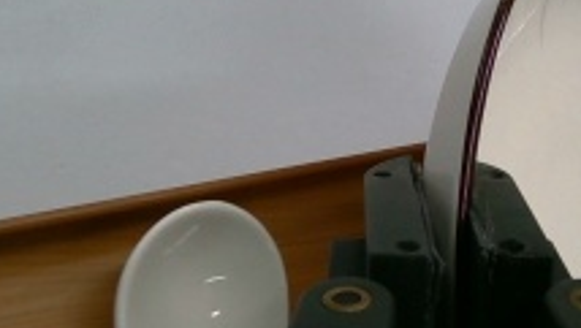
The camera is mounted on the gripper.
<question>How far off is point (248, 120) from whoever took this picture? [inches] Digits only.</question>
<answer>7.4</answer>
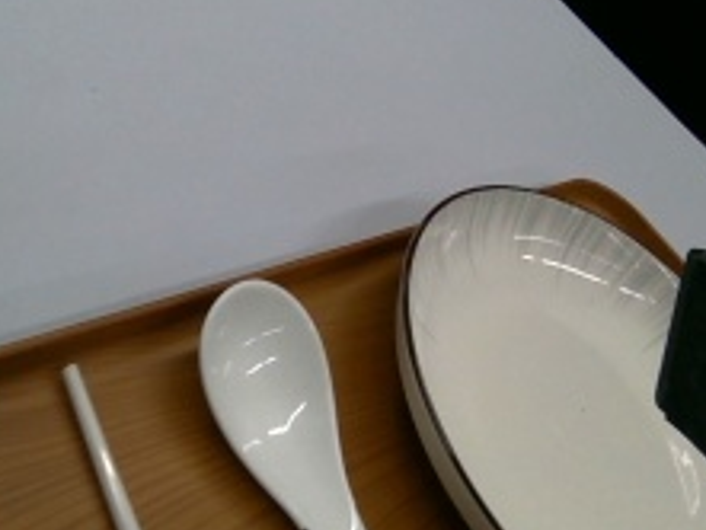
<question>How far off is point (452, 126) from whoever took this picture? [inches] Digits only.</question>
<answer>14.6</answer>
